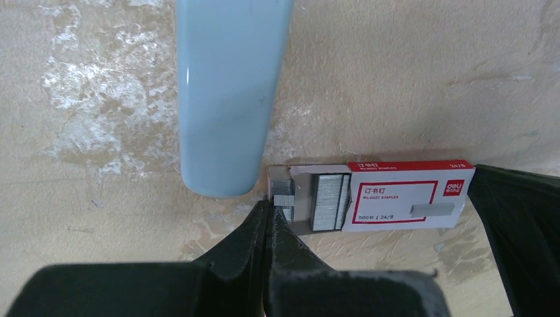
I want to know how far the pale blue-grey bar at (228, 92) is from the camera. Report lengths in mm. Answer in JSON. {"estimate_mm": 78}
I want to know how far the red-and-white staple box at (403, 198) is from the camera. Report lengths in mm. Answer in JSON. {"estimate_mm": 148}
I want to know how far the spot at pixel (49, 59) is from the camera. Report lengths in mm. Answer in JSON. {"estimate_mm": 107}
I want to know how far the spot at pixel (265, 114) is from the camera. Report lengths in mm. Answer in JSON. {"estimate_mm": 85}
